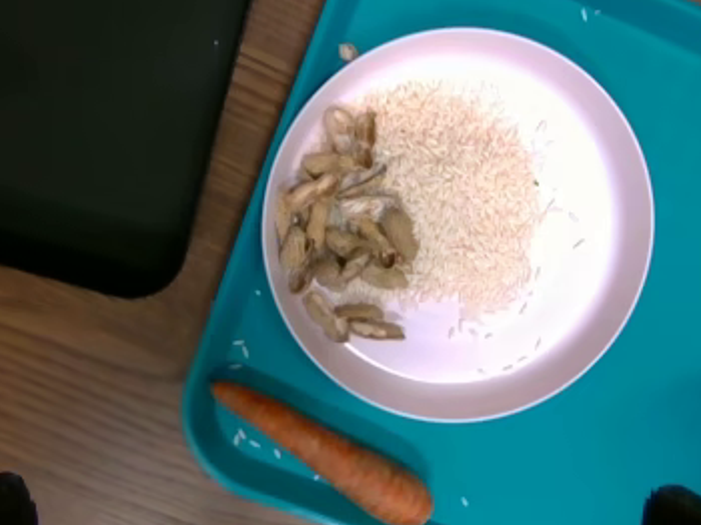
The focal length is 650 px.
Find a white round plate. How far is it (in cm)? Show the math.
Position in the image: (469, 369)
Edge pixels: (318, 365), (597, 86)
Size in pixels = √((597 − 318)² + (365 − 86)²) = 395 px
True size ≈ 18.8 cm
Depth = focal length × true size / size in pixels = 650 × 18.8 / 395 = 30.9 cm
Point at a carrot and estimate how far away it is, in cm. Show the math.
Position in the image: (371, 479)
Edge pixels: (215, 396), (429, 514)
Size in pixels = √((429 − 215)² + (514 − 396)²) = 244 px
True size ≈ 12.2 cm
Depth = focal length × true size / size in pixels = 650 × 12.2 / 244 = 32.5 cm
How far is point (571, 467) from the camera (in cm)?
34.6
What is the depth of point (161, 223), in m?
0.323
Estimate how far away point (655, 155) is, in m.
0.327
